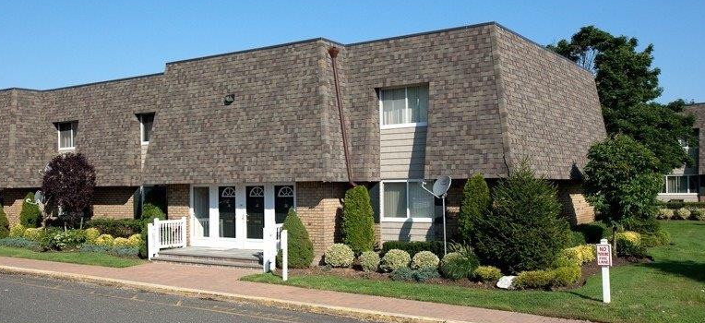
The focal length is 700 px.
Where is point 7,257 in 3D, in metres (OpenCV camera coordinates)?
(-11.29, 3.16, 22.44)

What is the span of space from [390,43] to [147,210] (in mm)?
10343

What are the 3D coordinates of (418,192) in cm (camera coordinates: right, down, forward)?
(183, 86, 1946)

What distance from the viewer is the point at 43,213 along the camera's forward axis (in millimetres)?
27976

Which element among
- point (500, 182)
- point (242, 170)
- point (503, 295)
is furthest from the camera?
point (242, 170)

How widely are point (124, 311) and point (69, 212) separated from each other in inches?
510

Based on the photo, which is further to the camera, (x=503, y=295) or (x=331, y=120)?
(x=331, y=120)

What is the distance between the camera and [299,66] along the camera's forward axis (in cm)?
2035

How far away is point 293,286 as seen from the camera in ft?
53.8

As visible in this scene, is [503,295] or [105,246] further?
[105,246]

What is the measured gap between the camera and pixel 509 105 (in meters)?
18.1

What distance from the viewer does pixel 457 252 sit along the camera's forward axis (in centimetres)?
1700

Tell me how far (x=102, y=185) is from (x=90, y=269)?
6508 millimetres

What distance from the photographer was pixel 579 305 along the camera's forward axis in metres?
13.1

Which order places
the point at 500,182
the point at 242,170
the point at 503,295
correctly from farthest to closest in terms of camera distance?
the point at 242,170 > the point at 500,182 > the point at 503,295

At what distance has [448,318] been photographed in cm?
1235

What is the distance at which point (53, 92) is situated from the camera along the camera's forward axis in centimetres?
2855

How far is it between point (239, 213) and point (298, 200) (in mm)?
2679

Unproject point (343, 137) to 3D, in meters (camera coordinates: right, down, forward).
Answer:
(-0.25, -0.69, 19.73)

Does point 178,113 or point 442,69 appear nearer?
point 442,69

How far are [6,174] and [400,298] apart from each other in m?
20.0

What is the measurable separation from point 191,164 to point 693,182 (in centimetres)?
3147

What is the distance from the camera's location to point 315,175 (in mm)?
19088
